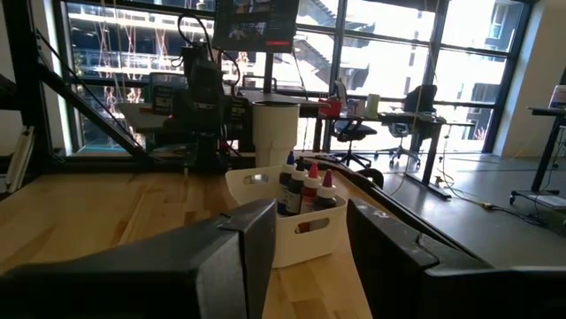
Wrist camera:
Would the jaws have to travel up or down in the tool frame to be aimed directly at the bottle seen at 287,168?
You'd move down.
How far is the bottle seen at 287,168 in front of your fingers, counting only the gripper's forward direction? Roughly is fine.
Around 41 cm to go.
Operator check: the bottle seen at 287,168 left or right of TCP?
Hmm, left.
